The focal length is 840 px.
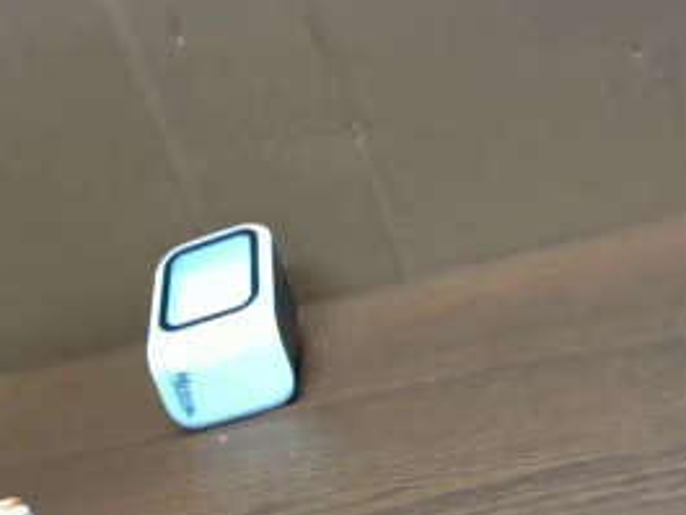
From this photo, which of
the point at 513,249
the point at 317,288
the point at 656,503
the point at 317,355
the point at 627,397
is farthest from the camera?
the point at 317,288

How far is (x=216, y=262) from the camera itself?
0.575 metres

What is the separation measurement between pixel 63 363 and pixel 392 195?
345 millimetres

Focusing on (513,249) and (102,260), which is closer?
(513,249)

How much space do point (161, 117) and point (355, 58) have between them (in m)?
0.157

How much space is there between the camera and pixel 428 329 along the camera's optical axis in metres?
0.565

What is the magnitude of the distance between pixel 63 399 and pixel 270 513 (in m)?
0.307

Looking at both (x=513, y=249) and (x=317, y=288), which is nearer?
(x=513, y=249)

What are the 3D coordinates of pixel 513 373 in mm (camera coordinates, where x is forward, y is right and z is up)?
(478, 96, -67)

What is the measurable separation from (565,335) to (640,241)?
0.118 m

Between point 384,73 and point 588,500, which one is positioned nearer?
point 588,500

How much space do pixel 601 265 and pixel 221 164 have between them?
0.940 feet

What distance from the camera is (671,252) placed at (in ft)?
1.799

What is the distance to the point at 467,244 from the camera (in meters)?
0.631

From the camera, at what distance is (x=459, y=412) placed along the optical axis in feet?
1.508

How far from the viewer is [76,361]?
2.437 ft

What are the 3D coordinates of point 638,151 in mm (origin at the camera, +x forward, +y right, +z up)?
(577, 196, 69)

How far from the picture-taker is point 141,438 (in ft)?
1.837

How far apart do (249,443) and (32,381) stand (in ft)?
1.043

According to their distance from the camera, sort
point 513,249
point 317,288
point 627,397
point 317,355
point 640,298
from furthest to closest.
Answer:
point 317,288, point 513,249, point 317,355, point 640,298, point 627,397

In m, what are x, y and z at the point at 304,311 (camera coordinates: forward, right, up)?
(0.667, -0.031, -0.044)

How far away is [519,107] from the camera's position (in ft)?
1.907

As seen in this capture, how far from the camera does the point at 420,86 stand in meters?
0.589
